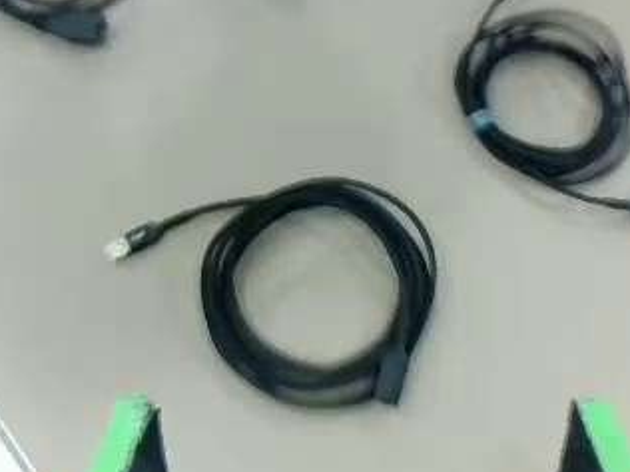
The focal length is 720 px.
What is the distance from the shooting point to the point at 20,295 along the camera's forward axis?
0.451 meters

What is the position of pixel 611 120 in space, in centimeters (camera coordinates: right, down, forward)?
(20.7, -8.1, 47.5)

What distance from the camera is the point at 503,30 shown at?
50.7 centimetres

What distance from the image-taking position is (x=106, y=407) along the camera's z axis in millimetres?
428

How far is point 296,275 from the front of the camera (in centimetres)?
45.6

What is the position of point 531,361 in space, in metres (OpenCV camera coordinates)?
(0.136, 0.080, 0.438)

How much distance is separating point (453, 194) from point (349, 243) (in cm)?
7.8

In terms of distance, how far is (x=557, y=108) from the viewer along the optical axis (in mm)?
498

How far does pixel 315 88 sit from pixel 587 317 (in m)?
0.242

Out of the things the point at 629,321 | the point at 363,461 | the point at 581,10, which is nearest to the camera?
the point at 363,461

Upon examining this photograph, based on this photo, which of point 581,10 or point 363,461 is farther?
point 581,10

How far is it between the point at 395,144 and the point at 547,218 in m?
0.115

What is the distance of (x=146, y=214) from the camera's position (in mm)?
469

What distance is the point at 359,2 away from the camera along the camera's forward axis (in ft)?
1.724

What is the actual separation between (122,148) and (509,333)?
11.27 inches

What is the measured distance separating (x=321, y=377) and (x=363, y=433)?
43mm

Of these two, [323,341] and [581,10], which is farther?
[581,10]

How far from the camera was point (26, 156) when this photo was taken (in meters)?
0.484

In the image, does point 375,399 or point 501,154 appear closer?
point 375,399

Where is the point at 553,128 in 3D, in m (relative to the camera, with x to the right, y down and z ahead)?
(0.169, -0.077, 0.492)

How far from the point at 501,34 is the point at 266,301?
25.9 cm

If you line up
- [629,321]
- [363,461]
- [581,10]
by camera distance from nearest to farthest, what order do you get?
[363,461] → [629,321] → [581,10]

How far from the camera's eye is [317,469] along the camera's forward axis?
0.416 metres
